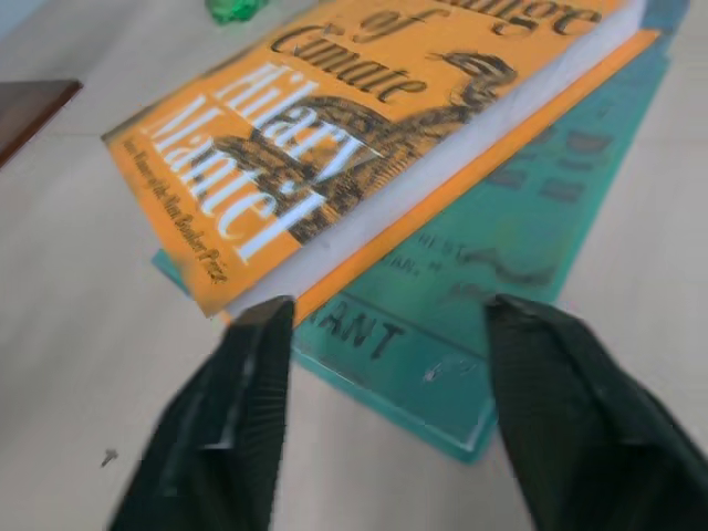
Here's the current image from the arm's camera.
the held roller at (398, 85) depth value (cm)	Not visible.
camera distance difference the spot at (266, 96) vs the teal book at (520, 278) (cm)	5.3
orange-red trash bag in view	No.
